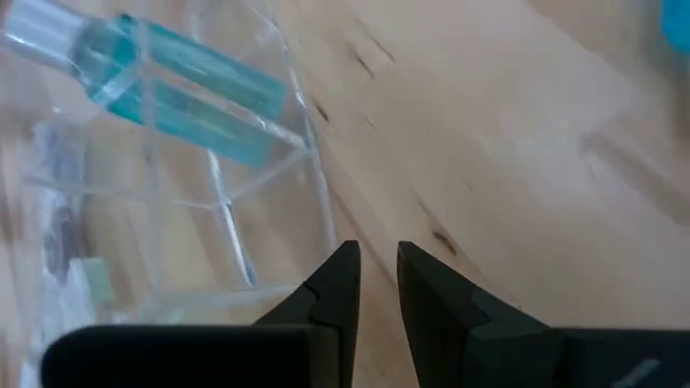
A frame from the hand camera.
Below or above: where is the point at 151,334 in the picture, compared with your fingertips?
below
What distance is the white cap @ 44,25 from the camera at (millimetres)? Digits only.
118
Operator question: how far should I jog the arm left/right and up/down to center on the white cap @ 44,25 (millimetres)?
left 113 / up 68
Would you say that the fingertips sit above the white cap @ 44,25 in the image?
no
